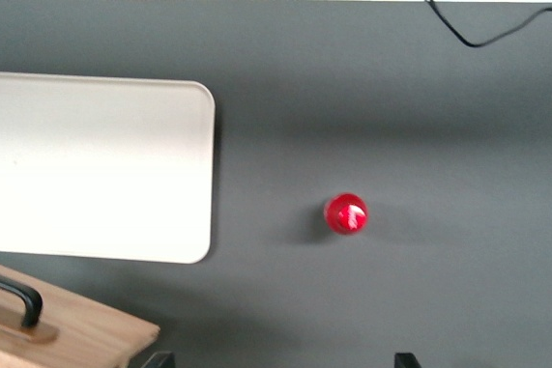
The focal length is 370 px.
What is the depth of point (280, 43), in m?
0.550
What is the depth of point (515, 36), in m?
0.544
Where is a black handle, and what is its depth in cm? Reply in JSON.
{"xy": [32, 298], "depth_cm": 31.6}
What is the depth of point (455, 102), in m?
0.553
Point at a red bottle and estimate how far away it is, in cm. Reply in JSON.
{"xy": [345, 212], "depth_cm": 40.9}
